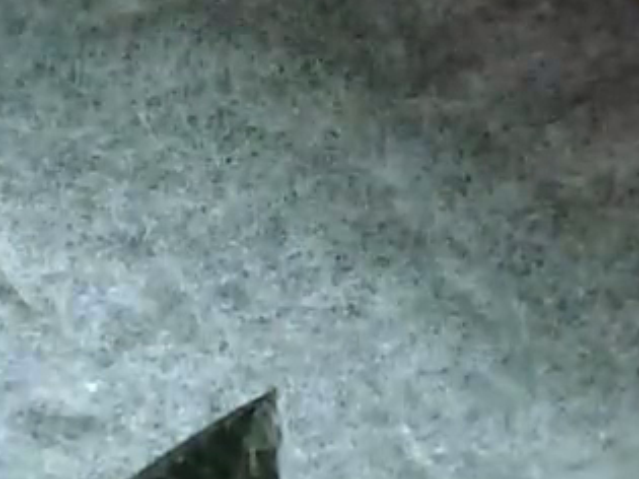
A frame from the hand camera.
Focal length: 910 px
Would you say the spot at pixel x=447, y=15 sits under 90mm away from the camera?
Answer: No
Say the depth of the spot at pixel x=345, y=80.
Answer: About 14.3cm
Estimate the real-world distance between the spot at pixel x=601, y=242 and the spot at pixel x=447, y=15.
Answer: About 4.3cm
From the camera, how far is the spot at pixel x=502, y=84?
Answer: About 14.5cm
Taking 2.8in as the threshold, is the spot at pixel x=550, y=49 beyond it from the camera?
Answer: Yes
